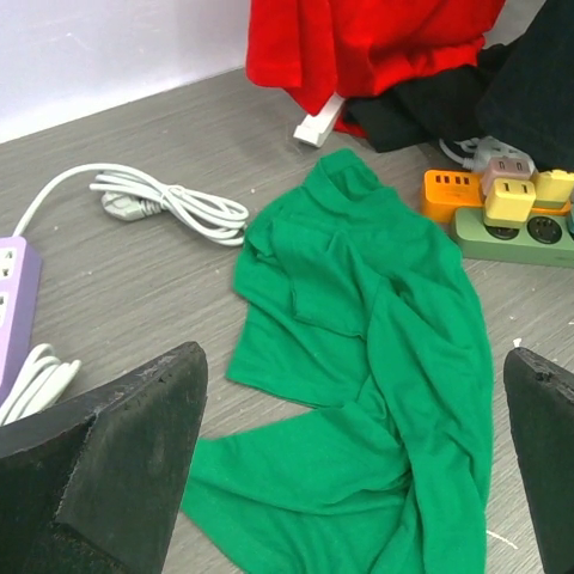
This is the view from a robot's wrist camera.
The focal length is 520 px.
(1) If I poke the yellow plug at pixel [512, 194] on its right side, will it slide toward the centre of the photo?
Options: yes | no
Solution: yes
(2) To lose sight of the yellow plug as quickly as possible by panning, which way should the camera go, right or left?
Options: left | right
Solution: left
